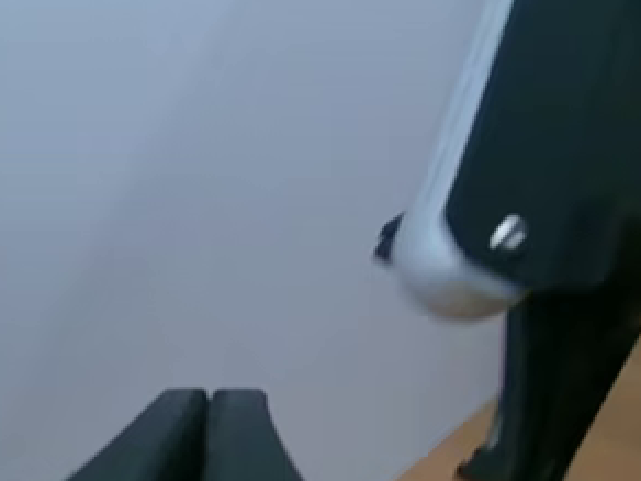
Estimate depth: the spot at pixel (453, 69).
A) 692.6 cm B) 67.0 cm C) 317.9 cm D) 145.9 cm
B
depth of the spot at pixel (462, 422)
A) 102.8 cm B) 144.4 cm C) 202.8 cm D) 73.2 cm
D
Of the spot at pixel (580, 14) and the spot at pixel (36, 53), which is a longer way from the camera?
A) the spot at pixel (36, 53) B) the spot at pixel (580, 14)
A
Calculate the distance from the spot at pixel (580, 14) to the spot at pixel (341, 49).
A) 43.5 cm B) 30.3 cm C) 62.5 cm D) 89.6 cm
A
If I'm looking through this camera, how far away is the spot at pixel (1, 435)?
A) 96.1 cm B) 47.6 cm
B
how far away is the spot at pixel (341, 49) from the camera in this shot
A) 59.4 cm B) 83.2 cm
A
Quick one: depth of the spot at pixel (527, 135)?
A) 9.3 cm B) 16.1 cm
B
